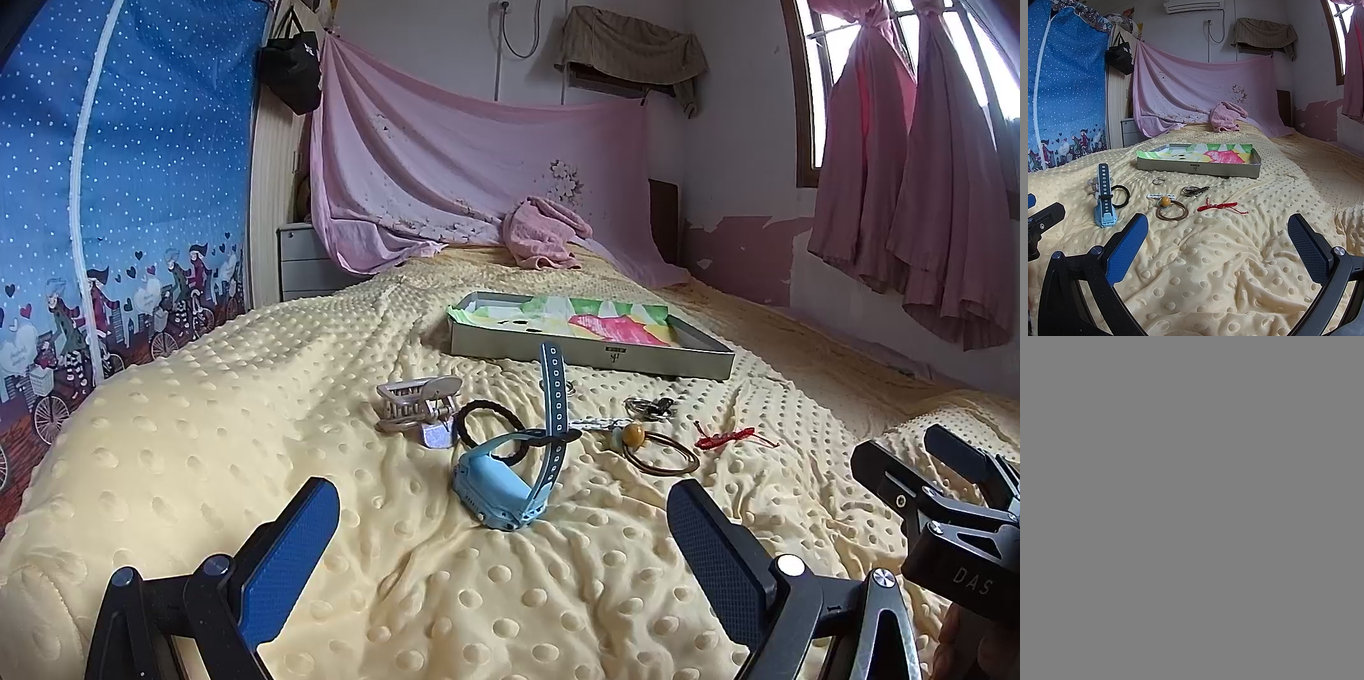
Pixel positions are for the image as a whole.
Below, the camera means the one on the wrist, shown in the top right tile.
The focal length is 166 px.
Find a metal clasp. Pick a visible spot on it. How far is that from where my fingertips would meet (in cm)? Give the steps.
Where the fingertips would meet: at (1217, 213), depth ≈ 12.9 cm
Metal clasp: at (1193, 190), depth ≈ 32.5 cm
Forward = object depth - fingertip depth = 32.5 - 12.9 = 19.6 cm
Right of the fingertips ≈ -4.5 cm
Down from the fingertips ≈ 1.0 cm
Distance = √(forward² + right² + down²) = √(19.6² + (-4.5)² + 1.0²) = 20.1 cm
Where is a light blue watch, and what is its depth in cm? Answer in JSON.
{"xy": [1105, 209], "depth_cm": 21.0}
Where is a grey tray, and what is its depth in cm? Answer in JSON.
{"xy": [1199, 169], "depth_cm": 41.3}
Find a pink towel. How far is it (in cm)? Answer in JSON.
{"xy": [1227, 116], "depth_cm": 139.8}
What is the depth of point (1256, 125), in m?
1.492
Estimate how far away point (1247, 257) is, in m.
0.181
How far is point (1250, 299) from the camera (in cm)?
12.2
